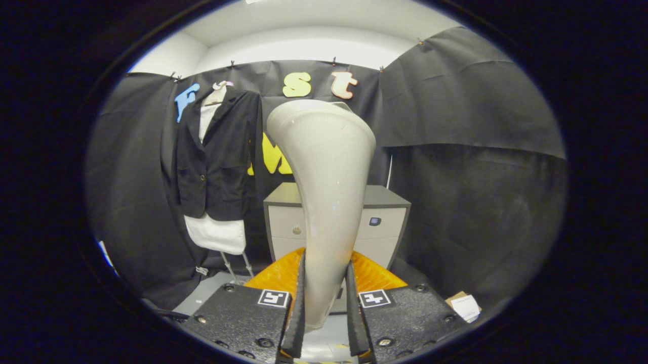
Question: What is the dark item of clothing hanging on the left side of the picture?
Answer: It is a black jacket.

Question: depth of pixel x=215, y=154
(Unit: m) Format: JSON
Answer: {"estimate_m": 0.523}

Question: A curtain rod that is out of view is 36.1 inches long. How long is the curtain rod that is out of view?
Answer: 36.1 inches

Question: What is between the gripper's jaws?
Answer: The gripper is holding a tall, glossy white object that flares out wider at the top.

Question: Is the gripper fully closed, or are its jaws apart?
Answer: Its jaws are partly open, held apart by an object between them.

Question: the depth at the hanging jacket seen at x=218, y=156 in m? Format: JSON
Answer: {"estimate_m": 0.526}

Question: Is pixel x=391, y=175 located more distant from the camera compared to pixel x=436, y=243? Format: JSON
Answer: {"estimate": true}

Question: Range to pixel x=377, y=169 in m? Format: JSON
Answer: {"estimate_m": 1.118}

